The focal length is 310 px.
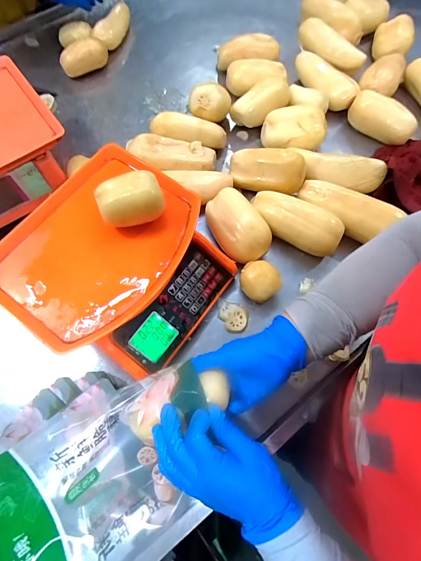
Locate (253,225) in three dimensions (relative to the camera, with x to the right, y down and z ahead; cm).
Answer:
(7.0, -8.9, 49.4)

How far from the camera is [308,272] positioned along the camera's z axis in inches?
21.35

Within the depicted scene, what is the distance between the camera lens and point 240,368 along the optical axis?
0.368 m

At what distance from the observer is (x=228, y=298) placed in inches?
20.64

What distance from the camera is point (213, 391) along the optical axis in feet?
1.154

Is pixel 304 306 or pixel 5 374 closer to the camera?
pixel 304 306

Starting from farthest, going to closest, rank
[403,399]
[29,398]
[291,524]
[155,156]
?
1. [155,156]
2. [29,398]
3. [291,524]
4. [403,399]

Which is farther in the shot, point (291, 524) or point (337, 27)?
point (337, 27)

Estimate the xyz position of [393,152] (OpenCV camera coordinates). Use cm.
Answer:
(38.1, -26.6, 63.7)

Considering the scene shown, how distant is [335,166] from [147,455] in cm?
54.3

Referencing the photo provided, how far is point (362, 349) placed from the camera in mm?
460

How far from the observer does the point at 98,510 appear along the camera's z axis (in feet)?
1.164

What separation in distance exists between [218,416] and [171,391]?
0.205 feet

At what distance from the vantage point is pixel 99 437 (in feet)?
1.239

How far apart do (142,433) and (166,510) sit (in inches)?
3.60

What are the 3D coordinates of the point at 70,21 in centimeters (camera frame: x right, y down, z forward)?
(-35.4, -65.4, 77.0)

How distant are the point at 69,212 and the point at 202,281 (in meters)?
0.223

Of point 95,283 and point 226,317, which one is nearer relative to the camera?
point 95,283

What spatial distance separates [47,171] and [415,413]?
61.6 centimetres

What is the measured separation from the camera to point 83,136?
2.192ft

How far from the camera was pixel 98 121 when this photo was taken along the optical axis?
0.682m

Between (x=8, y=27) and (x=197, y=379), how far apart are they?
101.2 cm

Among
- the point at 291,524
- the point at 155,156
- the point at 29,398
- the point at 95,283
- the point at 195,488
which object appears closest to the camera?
the point at 291,524
